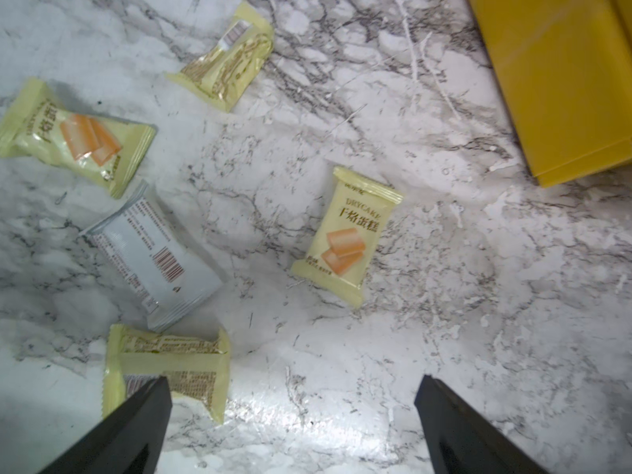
- the white packet at column 172, row 279 left-right relation to gripper: left
- L/R offset from the gripper to the pale yellow cookie packet at column 343, row 247 (millimetres): right by 37
- wrist image vertical delta from the tool axis to the pale yellow cookie packet at column 343, row 247 (millimetres): up by 1
- gripper advance to level with the white packet at column 172, row 279 (millimetres): 82
- the pale yellow cookie packet at column 343, row 247 ahead of fingertips along the tool axis (millimetres): 100
